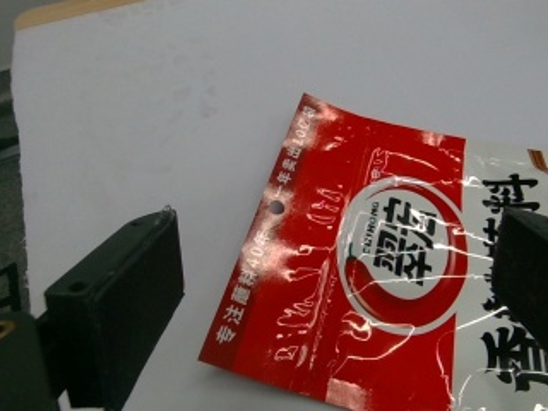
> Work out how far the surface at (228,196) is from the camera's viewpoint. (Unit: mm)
216 millimetres from the camera.
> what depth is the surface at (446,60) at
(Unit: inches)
That's 10.9 inches.
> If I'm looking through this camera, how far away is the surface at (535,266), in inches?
3.1 inches from the camera.
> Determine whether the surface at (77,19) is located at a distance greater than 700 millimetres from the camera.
no
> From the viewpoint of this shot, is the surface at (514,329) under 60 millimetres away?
no
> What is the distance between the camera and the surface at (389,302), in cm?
About 16.7 centimetres.
